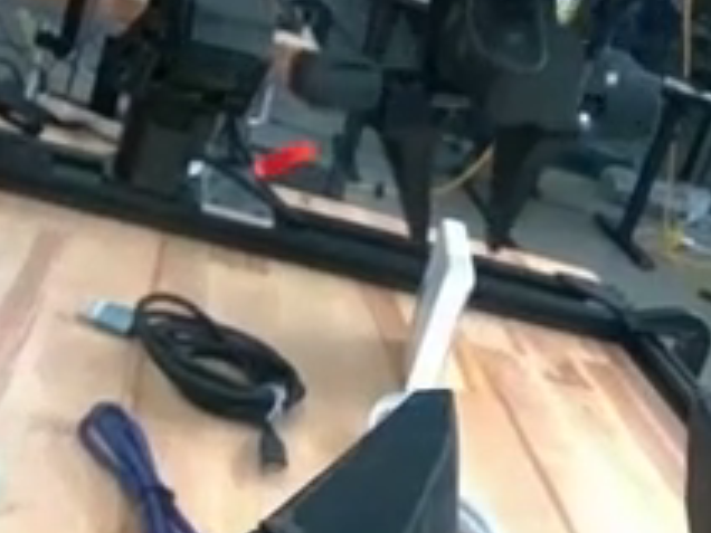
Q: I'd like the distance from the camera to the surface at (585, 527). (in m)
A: 0.524
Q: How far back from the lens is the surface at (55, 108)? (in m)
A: 0.843
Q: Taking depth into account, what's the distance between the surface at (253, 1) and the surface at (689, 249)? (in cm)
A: 456.7
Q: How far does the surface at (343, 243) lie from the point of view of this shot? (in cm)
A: 77.3
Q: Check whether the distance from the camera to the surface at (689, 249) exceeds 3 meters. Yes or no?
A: yes
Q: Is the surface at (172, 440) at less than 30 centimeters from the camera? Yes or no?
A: no
